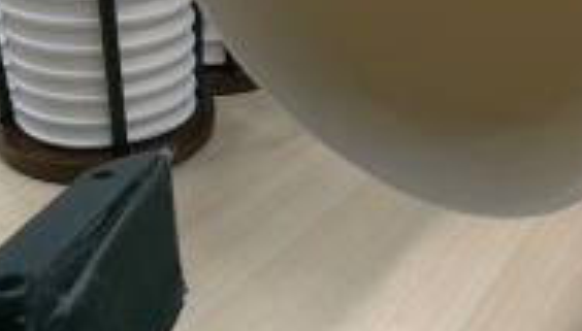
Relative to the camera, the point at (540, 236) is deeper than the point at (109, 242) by 18.4 cm.
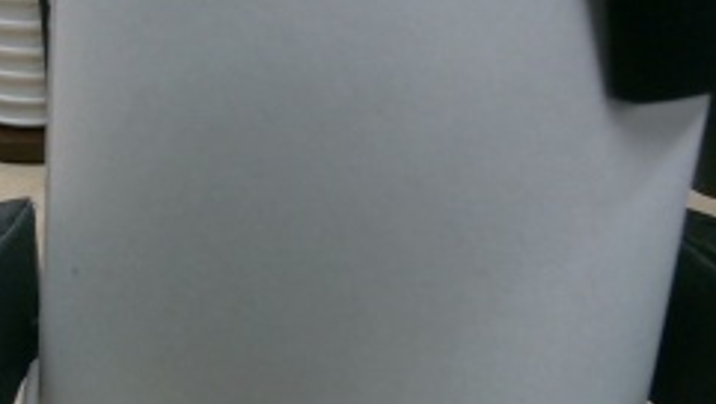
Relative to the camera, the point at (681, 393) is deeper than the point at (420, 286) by 2.4 cm.
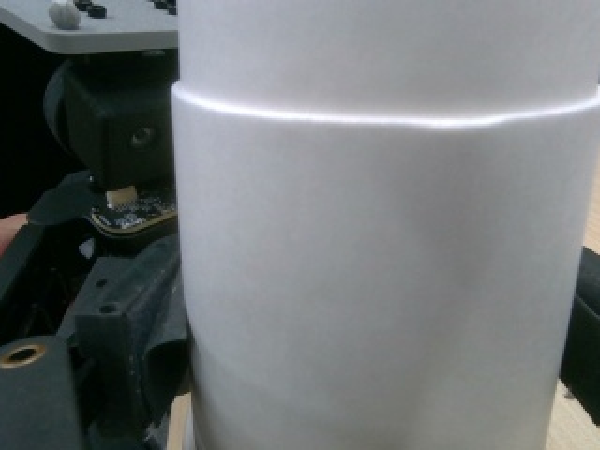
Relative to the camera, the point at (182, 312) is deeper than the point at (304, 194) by 2.6 cm.
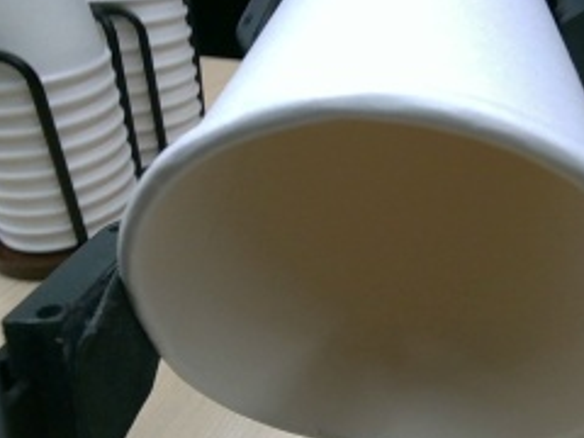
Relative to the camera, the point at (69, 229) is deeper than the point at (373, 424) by 19.7 cm.
